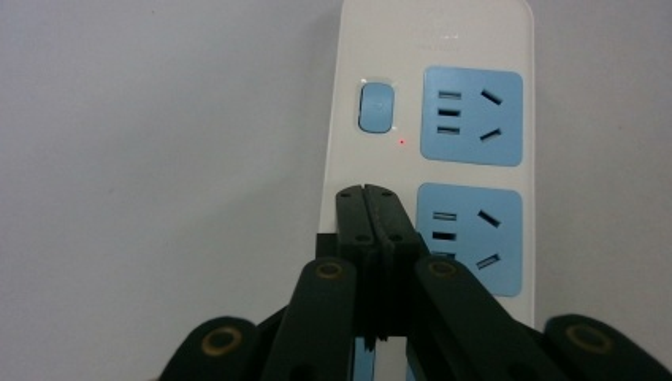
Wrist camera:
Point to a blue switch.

(378,105)

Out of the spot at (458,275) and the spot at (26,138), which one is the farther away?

The spot at (26,138).

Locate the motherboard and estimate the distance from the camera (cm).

No motherboard in view.

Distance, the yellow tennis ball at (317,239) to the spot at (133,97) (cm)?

Not found.

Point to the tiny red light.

(401,142)

